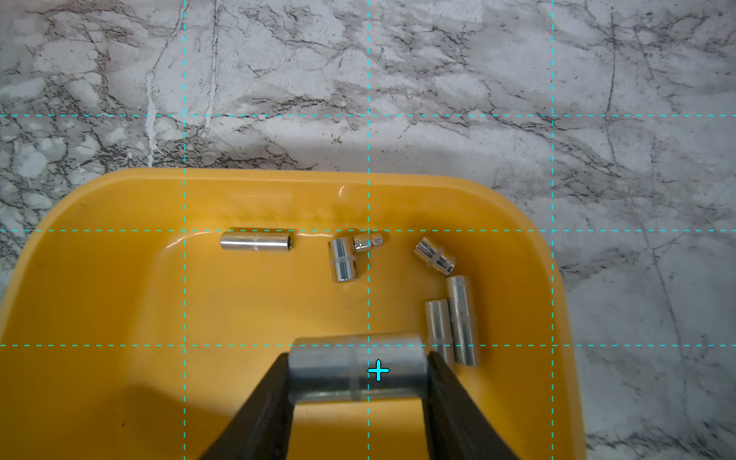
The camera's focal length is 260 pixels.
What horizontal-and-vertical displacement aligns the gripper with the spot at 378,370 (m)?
0.005 metres right and 0.012 metres up
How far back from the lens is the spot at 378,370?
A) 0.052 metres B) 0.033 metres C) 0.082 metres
C
